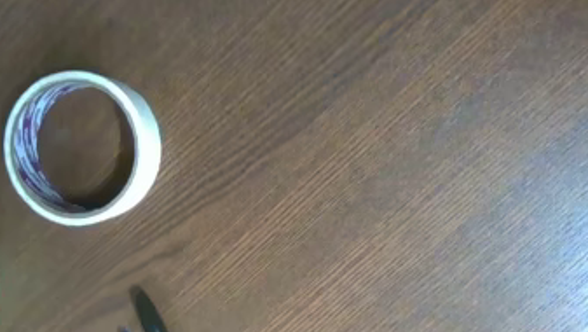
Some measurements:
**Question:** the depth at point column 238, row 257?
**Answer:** around 0.340m

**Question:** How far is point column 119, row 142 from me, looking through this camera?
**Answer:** around 0.345m

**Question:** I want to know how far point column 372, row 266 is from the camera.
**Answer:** around 0.331m

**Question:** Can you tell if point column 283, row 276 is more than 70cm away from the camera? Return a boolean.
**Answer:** false

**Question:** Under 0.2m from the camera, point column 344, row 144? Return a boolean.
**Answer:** false

